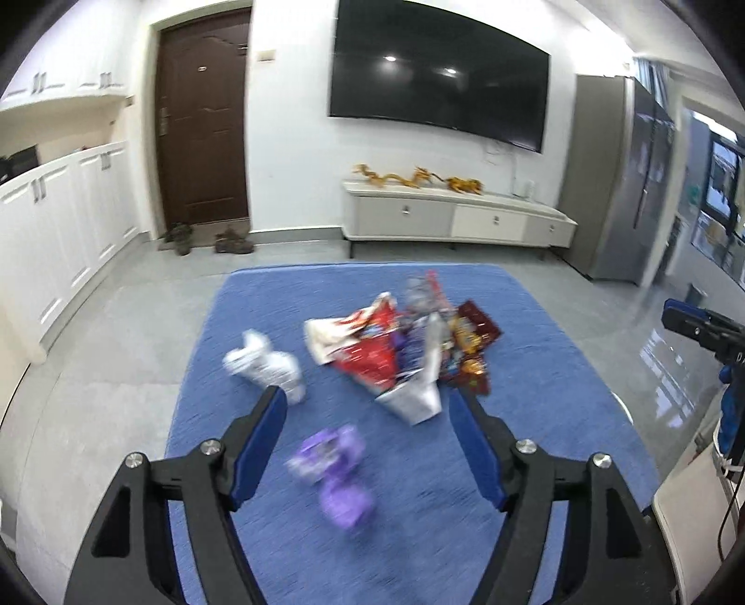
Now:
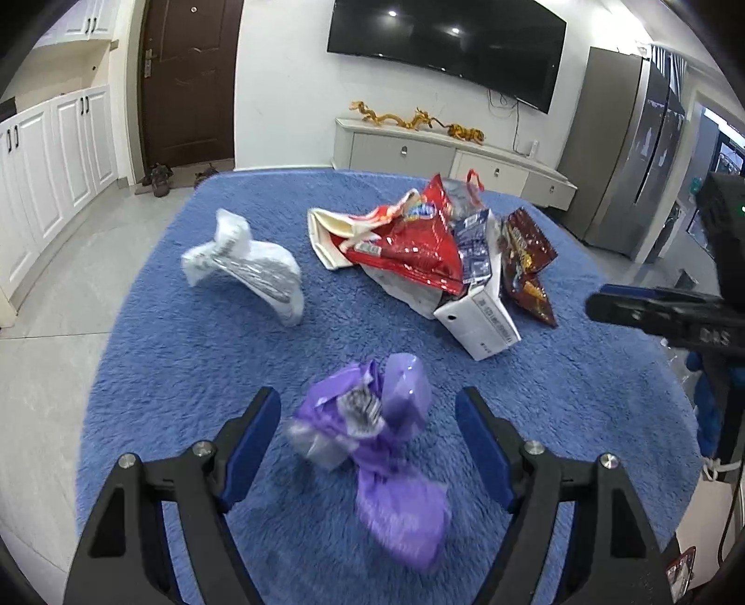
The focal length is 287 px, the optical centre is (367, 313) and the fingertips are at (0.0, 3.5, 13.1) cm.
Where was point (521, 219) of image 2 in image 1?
[467, 309]
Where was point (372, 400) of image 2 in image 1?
[332, 451]
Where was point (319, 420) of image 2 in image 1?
[306, 457]
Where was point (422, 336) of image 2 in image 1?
[376, 410]
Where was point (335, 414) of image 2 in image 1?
[314, 454]
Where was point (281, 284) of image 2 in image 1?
[288, 383]
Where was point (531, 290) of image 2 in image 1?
[469, 368]
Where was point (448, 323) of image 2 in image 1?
[385, 405]
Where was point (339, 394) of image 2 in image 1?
[316, 448]
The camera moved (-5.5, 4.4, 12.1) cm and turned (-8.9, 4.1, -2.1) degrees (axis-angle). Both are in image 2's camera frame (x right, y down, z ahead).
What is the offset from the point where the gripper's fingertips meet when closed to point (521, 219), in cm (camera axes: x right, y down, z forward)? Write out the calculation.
In image 1: (467, 309)
Lens distortion: too large to triangulate
Estimated depth ≈ 26.7 cm
Right of the camera ≈ 16.7 cm
Down from the camera ≈ -10.3 cm
Offset = (right, down, depth) - fingertips = (16.7, -10.3, 26.7) - (0.0, 3.5, 13.1) = (16.7, -13.8, 13.6) cm
If I closed now, would that point be between the fingertips? no
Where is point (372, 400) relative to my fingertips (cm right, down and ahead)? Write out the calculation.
In image 1: (332, 451)
Lens distortion: too large to triangulate
Estimated depth ≈ 11.5 cm
Right of the camera = (x - centre x) × depth / focal length = (372 - 367) × 11.5 / 287 = 0.2 cm
Down from the camera = (y - centre y) × depth / focal length = (400 - 313) × 11.5 / 287 = 3.5 cm
Offset = (right, down, depth) - fingertips = (0.2, 3.5, 11.5) - (0.0, 3.5, 13.1) = (0.2, 0.0, -1.6) cm
If I closed now, would that point be between the fingertips? yes
